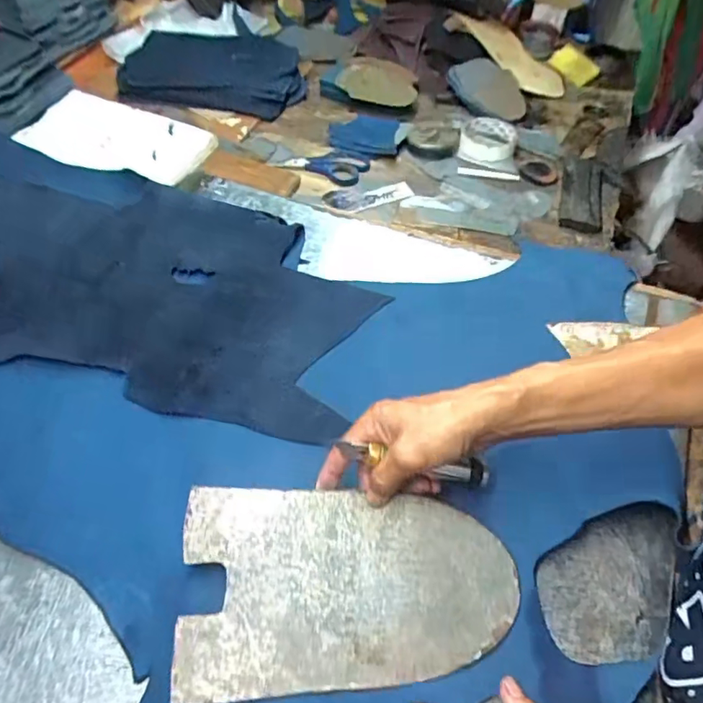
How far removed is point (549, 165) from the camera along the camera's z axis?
792 millimetres

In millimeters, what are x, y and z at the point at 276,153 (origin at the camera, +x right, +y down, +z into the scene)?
(-114, -303, 806)

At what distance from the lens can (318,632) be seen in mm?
390

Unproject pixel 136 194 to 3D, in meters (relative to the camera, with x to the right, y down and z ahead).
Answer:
(-0.258, -0.188, 0.633)

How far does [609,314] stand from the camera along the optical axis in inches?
22.67

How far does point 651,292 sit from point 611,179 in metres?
0.28

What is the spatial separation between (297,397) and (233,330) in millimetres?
113

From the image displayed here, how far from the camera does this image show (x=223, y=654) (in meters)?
0.38

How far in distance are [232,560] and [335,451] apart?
11.6cm

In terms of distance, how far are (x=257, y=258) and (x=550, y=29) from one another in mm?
853

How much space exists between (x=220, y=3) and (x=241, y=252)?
0.73m

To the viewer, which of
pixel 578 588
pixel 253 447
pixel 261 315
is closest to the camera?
pixel 578 588

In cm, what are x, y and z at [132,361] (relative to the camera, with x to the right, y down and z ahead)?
(-22.3, 1.1, 53.7)

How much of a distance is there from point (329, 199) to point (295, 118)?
0.22 metres

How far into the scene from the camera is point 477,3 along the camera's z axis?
980mm

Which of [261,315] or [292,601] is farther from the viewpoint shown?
[261,315]

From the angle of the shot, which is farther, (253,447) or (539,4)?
(539,4)

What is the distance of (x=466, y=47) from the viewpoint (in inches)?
37.46

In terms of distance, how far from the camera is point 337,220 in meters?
0.68

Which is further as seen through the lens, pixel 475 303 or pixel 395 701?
pixel 475 303

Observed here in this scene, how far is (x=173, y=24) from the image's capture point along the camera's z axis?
0.99 meters

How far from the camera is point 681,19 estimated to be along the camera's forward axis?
937mm

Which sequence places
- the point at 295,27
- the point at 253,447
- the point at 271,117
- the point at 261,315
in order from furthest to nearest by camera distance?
the point at 295,27
the point at 271,117
the point at 261,315
the point at 253,447
